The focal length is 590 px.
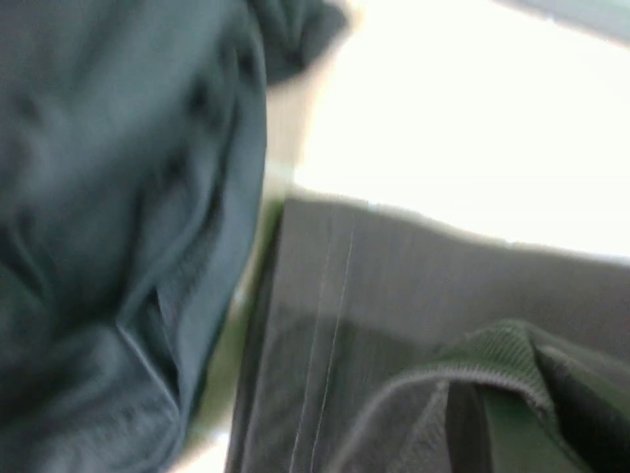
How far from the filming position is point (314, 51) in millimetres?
179

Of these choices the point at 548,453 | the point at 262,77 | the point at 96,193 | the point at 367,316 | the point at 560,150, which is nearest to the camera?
the point at 548,453

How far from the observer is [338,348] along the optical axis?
7.01 inches

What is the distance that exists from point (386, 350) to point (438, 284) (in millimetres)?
26

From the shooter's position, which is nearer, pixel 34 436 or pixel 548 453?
pixel 548 453

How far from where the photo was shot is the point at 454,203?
0.194 meters

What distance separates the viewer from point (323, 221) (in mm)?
184

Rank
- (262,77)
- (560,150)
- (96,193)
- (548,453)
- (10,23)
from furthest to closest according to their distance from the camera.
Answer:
(560,150) → (262,77) → (96,193) → (10,23) → (548,453)

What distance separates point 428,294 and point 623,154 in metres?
0.084

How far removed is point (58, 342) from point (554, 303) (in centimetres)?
14.8

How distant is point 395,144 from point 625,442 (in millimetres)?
121

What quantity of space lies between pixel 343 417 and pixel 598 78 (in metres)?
0.140

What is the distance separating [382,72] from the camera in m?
0.191

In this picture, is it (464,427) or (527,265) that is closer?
(464,427)

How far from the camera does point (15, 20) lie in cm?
10.9

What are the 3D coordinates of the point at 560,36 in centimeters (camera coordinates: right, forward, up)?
(8.1, 20.4, 6.6)

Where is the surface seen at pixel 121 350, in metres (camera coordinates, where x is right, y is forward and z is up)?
(-0.053, 0.159, -0.031)

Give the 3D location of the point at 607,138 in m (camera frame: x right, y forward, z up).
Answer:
(0.097, 0.206, 0.032)

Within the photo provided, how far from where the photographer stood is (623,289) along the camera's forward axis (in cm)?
19.7

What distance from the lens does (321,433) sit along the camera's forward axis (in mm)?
174

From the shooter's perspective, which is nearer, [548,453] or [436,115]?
[548,453]

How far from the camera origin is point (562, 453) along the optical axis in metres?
0.087

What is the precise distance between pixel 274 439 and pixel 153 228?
0.234ft
